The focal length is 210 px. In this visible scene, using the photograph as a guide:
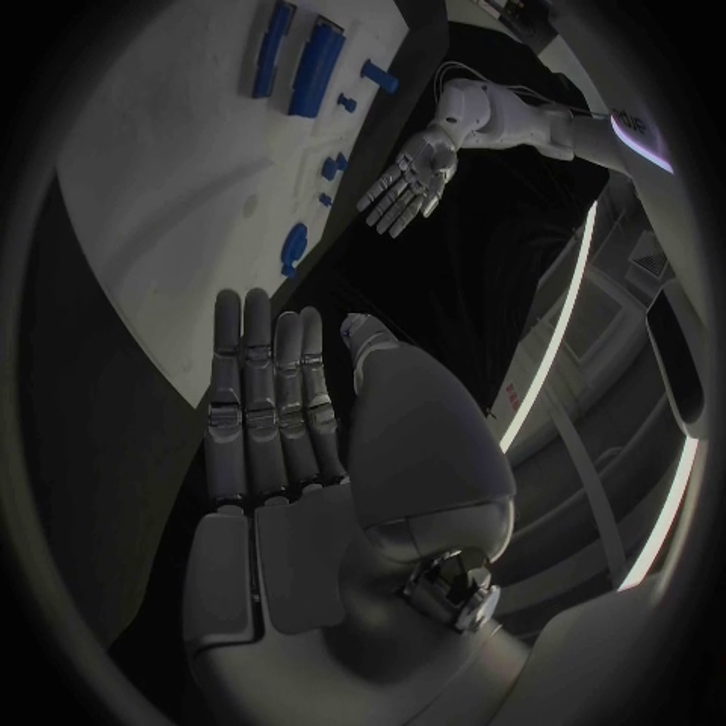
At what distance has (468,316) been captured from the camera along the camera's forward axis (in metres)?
0.93

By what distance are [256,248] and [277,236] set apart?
5.4 cm

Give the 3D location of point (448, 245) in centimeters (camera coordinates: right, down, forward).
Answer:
(40.5, -41.7, 80.2)

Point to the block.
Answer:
(319,65)

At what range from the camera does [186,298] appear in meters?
0.11

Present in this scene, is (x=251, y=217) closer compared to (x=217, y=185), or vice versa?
(x=217, y=185)

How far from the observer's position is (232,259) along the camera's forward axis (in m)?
0.14

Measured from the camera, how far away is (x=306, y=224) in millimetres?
299

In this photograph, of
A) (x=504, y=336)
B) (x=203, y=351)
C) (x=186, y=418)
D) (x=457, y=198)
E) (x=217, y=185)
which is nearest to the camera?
(x=217, y=185)

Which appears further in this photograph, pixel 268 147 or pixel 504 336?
pixel 504 336

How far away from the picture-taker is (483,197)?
71.9 cm

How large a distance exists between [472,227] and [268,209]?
92.2 cm

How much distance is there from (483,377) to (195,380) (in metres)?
1.28

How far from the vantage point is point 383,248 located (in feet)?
2.75

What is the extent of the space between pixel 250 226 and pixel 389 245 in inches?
31.09

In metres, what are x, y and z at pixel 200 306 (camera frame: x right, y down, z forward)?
(-0.122, -0.035, 0.129)

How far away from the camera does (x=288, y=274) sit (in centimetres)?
31.2

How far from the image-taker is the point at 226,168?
0.311 ft
